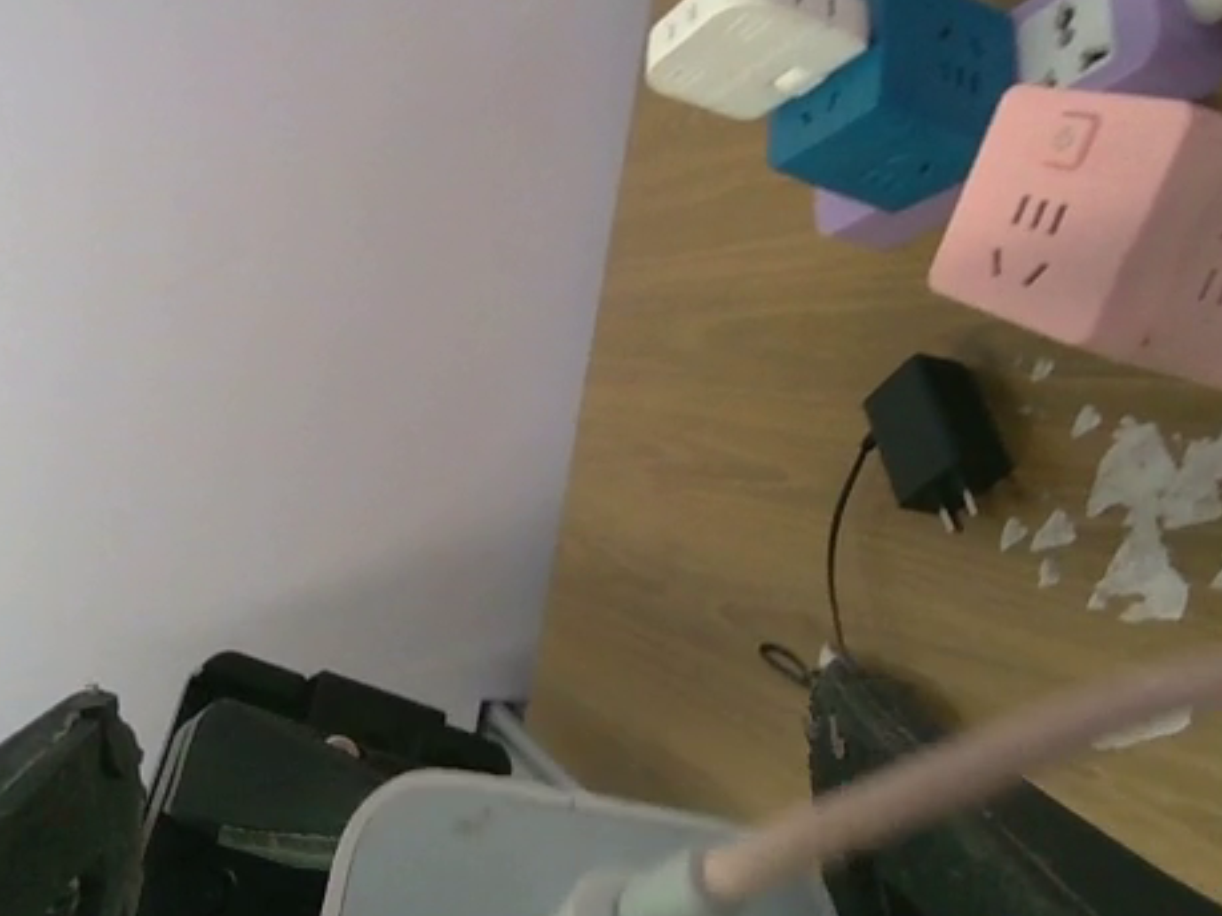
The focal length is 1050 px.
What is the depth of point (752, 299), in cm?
54.2
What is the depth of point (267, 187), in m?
0.704
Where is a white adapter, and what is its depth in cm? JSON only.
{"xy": [762, 33], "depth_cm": 33.1}
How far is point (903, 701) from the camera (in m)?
0.394
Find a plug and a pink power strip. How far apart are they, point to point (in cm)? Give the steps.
Plug: at (933, 427), depth ≈ 37.1 cm
Pink power strip: at (1140, 232), depth ≈ 23.4 cm
Offset across the image ≈ 5.1 cm
Depth offset = 37.1 − 23.4 = 13.7 cm
Straight-line distance = √(offset across the image² + depth offset²) = √(5.1² + 13.7²) = 14.6 cm
